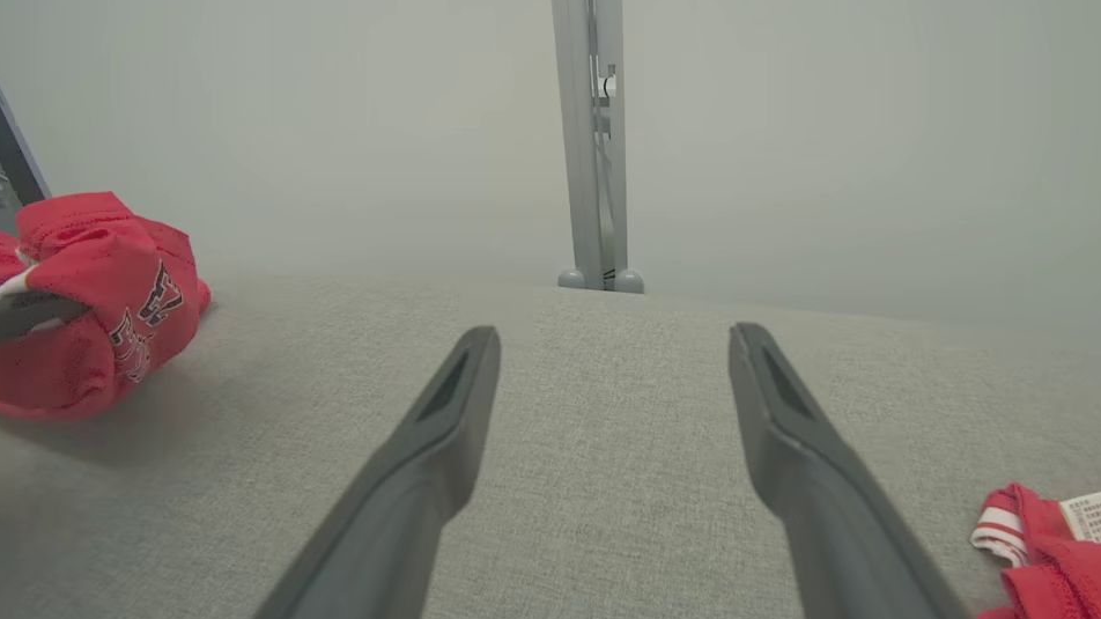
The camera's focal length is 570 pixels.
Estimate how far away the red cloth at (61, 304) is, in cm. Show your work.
Actual span ~ 10.3 cm
Edge pixels: (56, 418), (67, 196)
Span in the image = sqrt((67 - 56)**2 + (418 - 196)**2) = 222 px
Depth = focal length * actual span / span in the image = 570 * 10.3 / 222 = 26.4 cm
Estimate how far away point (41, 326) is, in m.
0.231
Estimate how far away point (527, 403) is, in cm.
32.8
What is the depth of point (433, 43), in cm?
68.0
